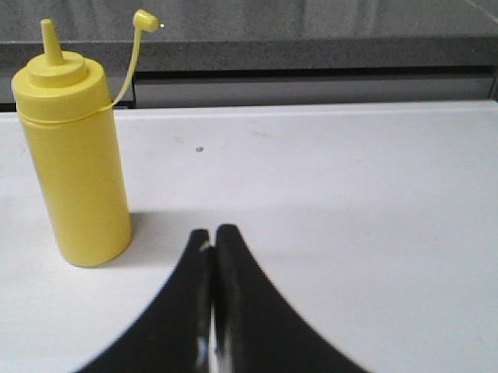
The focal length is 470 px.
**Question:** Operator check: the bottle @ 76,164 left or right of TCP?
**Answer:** Left

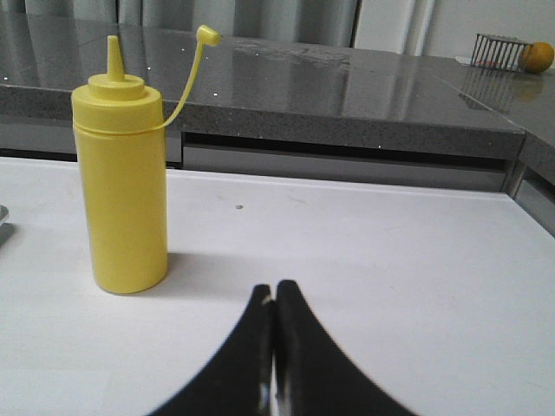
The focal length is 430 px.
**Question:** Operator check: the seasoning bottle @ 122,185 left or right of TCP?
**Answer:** Left

